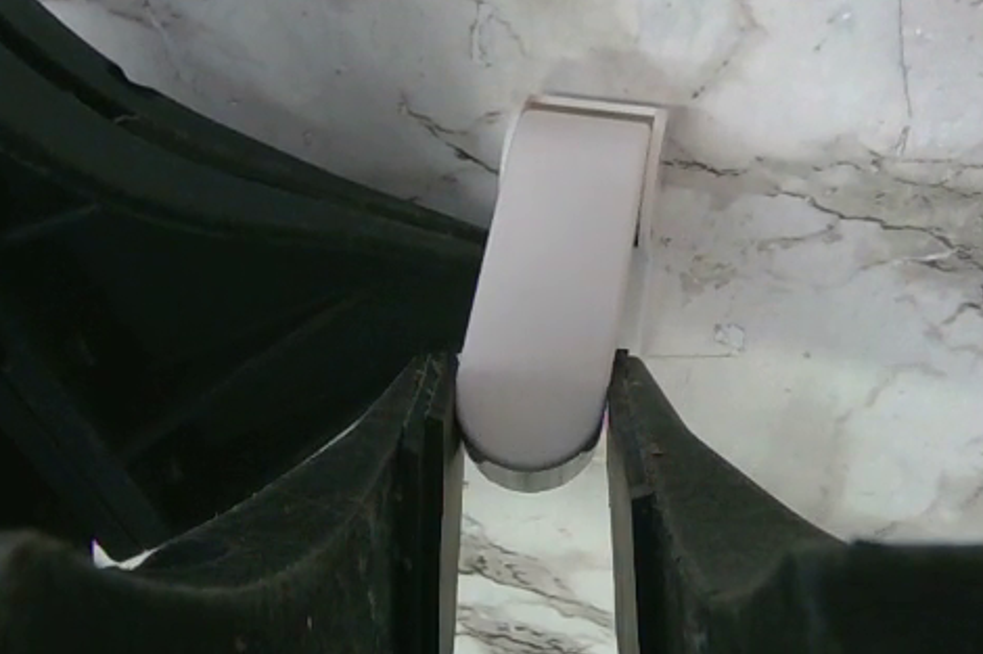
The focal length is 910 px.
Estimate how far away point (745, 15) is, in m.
0.164
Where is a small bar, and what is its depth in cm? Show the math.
Pixel: (565, 253)
Opposite edges: (478, 274), (625, 307)
Size in the image = sqrt((625 - 478)^2 + (307 - 274)^2) = 151 px
Physical size ≈ 2.3 cm
Distance = focal length * physical size / size in the image = 910 * 2.3 / 151 = 13.9 cm
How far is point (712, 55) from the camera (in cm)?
16.8
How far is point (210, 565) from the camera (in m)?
0.068
